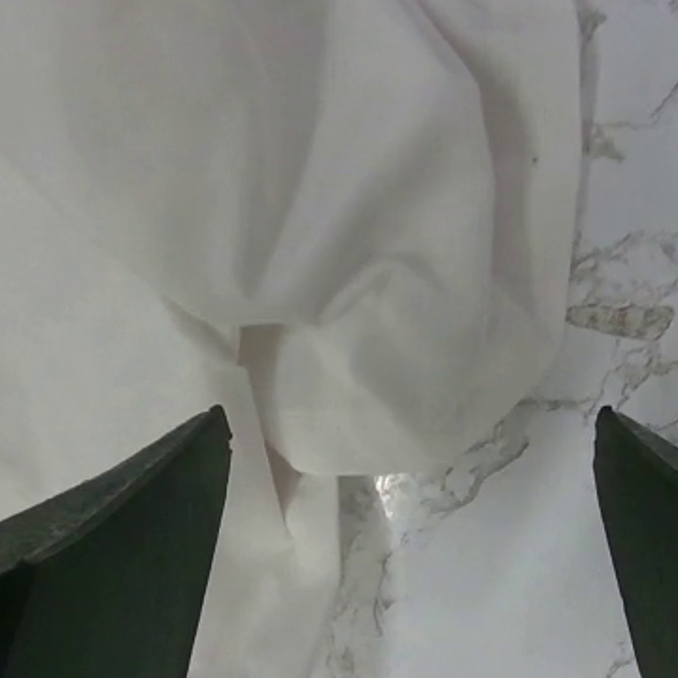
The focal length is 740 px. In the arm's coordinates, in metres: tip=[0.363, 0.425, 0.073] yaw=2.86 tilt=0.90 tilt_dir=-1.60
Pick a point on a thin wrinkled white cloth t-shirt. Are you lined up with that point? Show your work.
Thin wrinkled white cloth t-shirt: pixel (182, 144)
Spot straight below the gripper: (464, 405)
Gap right in the image ≈ -0.047 m
Gap up in the image ≈ 0.058 m
Image right, in the arm's axes = (cos(yaw), sin(yaw)) = (cos(2.86), sin(2.86)) = (-0.961, 0.278)
Image up, in the arm's axes = (-sin(yaw), cos(yaw)) = (-0.278, -0.961)
Move = gap right * image right + gap up * image up = -0.047 * (-0.961, 0.278) + 0.058 * (-0.278, -0.961) = (0.029, -0.069) m
New position = tip + move = (0.363, 0.425) + (0.029, -0.069) = (0.392, 0.356) m
Length of the move = sqrt(0.029^2 + (-0.069)^2) = 0.075 m
Lined up (within 0.02 m)? 0.075 >= 0.02, so no
